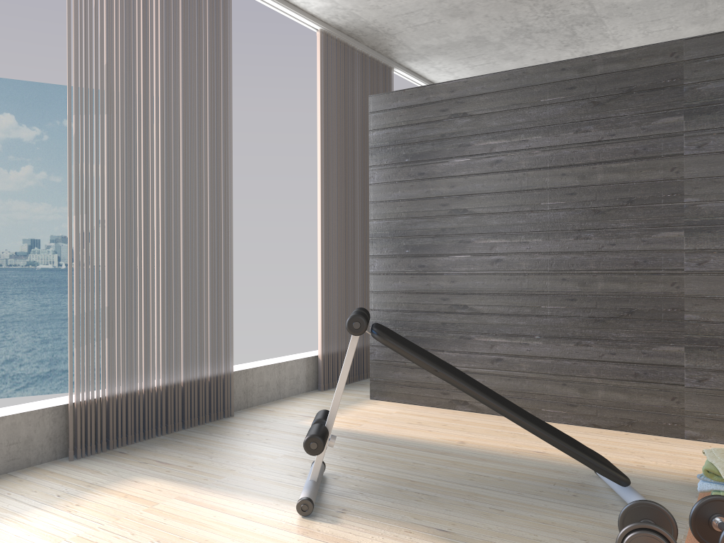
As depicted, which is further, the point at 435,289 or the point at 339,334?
the point at 339,334

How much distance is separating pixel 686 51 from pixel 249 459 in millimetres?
3095

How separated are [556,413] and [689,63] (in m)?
2.08

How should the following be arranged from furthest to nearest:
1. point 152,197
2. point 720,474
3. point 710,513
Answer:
point 152,197 > point 720,474 > point 710,513

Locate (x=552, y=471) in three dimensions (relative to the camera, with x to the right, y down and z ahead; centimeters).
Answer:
(86, 90, 283)

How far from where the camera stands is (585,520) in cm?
228

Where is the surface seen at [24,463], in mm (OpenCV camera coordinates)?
(-1563, 889, 2902)

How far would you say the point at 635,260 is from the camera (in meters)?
3.48

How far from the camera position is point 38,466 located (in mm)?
2926

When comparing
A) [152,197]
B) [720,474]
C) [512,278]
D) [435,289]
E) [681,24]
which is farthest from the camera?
[681,24]

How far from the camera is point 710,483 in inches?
96.3

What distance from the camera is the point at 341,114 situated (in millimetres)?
4948

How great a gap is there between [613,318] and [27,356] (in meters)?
31.0

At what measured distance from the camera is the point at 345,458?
3.04 meters

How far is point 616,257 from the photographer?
3.54 meters

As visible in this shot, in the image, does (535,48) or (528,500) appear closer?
(528,500)

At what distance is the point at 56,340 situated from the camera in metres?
29.8

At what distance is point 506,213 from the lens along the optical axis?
3.89 metres

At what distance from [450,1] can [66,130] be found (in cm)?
2997

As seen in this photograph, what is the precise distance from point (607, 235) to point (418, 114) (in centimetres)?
147

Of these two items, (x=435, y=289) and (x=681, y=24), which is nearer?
(x=435, y=289)

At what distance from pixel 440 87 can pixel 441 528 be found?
9.38ft

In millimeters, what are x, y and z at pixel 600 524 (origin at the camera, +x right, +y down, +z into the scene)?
(851, 904, 2237)
